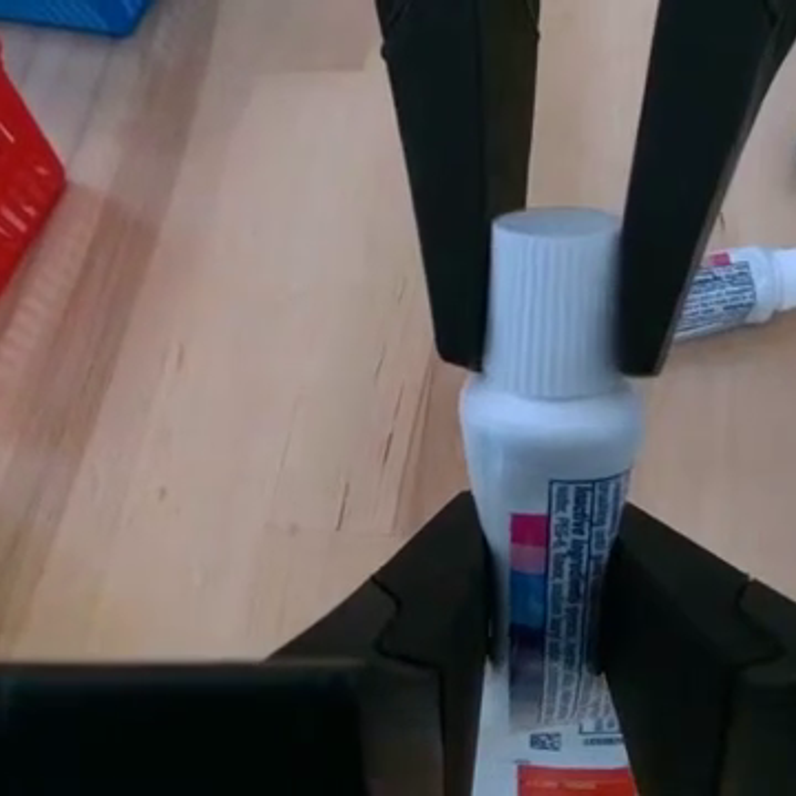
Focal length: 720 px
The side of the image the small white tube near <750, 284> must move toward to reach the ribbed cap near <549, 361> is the left.
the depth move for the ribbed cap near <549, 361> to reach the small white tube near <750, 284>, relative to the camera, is farther
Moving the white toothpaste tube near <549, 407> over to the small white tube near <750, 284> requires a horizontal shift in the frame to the right.
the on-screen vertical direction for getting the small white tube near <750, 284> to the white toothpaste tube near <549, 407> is down
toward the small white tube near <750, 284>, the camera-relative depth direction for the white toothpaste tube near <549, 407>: farther
